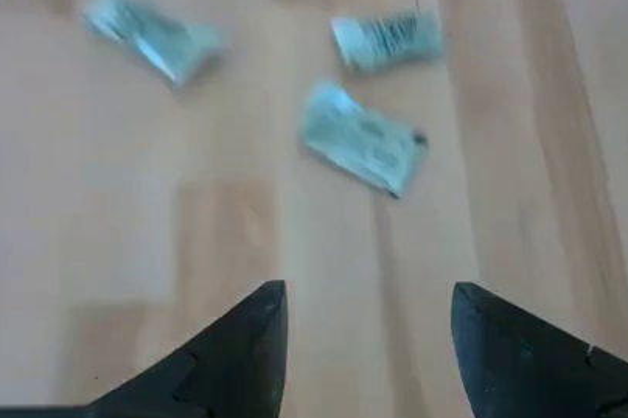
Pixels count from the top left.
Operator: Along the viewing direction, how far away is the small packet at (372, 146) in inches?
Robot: 9.0 inches
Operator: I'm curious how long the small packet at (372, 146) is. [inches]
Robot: 2.3 inches
